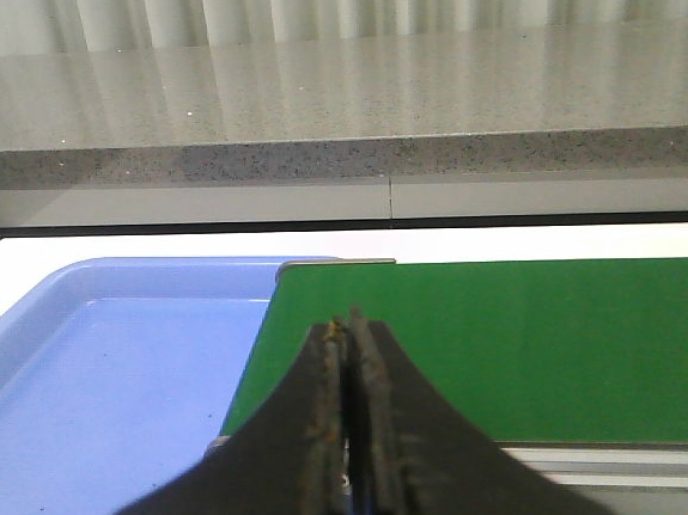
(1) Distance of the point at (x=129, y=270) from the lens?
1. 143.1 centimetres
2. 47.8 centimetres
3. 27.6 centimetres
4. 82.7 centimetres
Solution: 2
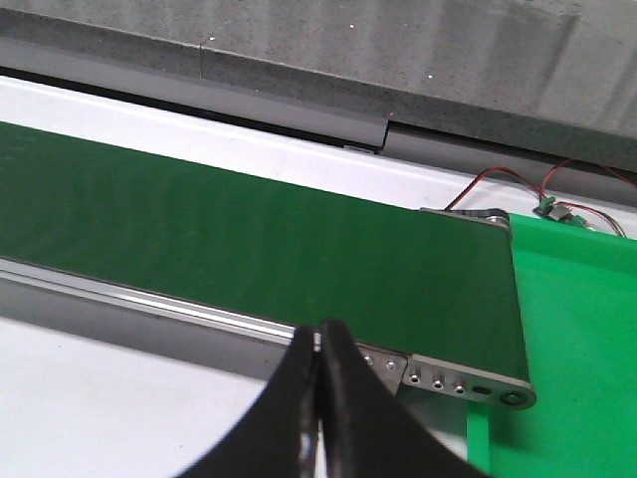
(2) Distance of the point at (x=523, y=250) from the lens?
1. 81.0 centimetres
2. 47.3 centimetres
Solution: 2
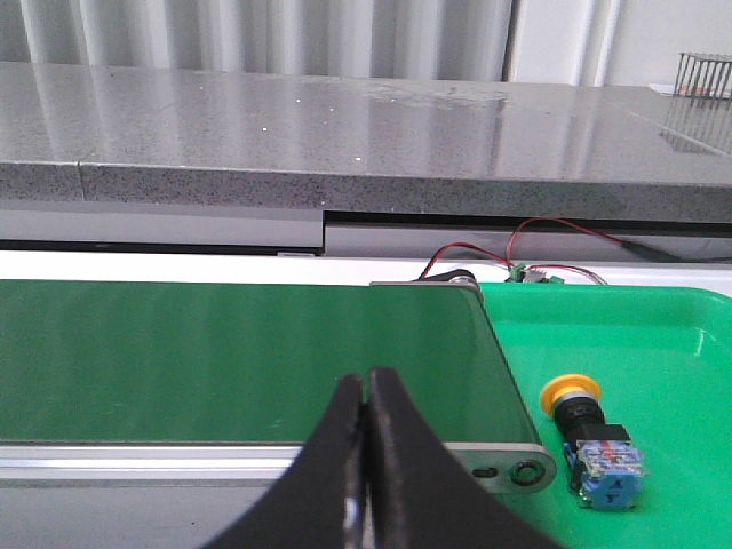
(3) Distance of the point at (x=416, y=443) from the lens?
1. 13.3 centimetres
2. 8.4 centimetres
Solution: 2
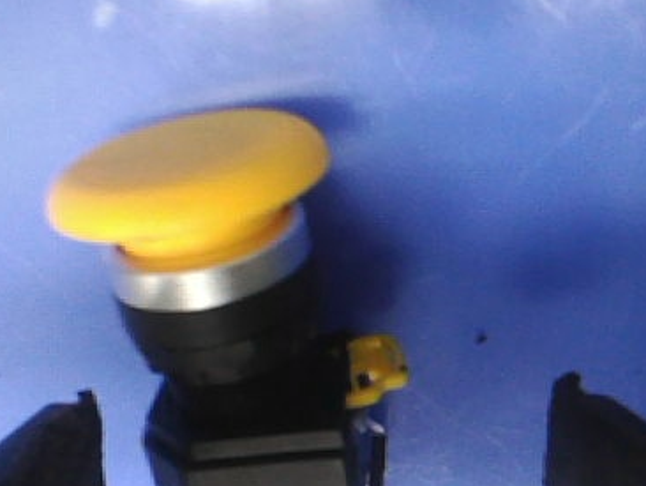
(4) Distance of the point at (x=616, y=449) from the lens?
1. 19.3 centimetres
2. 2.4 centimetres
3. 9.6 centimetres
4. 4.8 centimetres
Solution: 3
